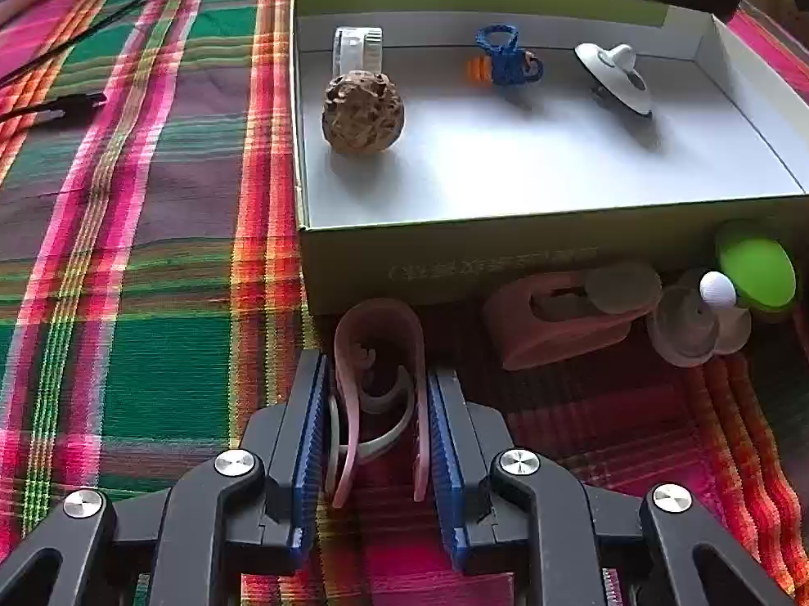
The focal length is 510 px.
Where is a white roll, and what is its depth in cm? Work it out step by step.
Position in the image: (356, 46)
Endpoints: (332, 51), (382, 51)
Size in pixels = 382 − 332 = 50 px
Real size ≈ 1.9 cm
Depth = focal length × real size / size in pixels = 510 × 1.9 / 50 = 19.4 cm
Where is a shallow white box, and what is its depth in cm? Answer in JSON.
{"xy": [579, 225], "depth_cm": 12.1}
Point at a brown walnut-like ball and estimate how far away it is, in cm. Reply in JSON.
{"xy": [362, 112], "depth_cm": 16.2}
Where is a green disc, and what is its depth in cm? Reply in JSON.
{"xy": [754, 267], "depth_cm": 11.8}
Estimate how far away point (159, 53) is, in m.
0.232
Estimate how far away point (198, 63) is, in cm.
22.3
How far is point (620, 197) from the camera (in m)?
0.174
